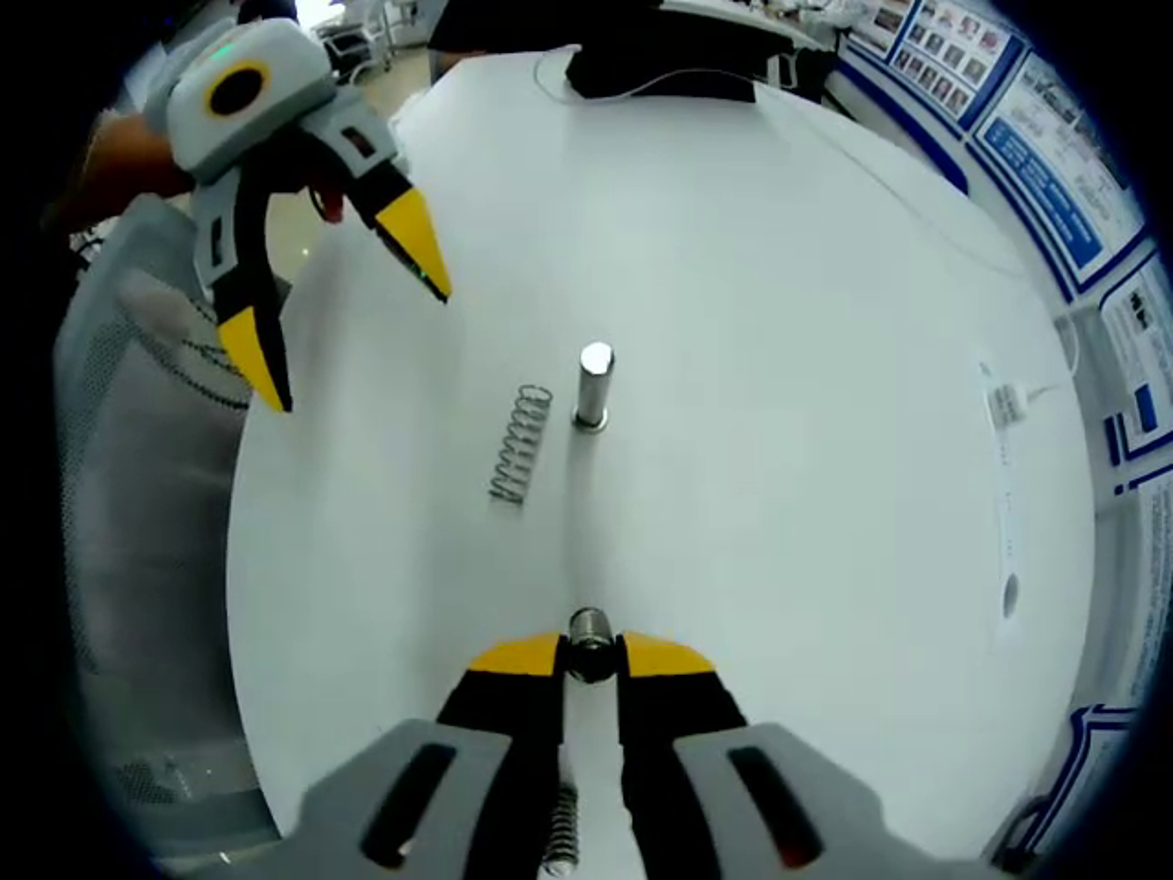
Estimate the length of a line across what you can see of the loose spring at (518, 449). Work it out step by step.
Real span ≈ 5.7 cm
Endpoints: (504, 503), (535, 386)
Span in pixels = √((535 - 504)² + (503 - 386)²) = 121 px
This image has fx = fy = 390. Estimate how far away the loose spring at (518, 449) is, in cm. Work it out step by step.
Distance = focal length × real span / span in pixels = 390 × 5.7 / 121 = 18.4 cm
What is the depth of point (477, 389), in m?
0.182
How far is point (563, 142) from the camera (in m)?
0.242
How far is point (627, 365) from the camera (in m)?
0.189
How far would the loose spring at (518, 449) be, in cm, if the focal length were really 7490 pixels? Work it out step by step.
Distance = focal length × real span / span in pixels = 7490 × 5.7 / 121 = 352.8 cm
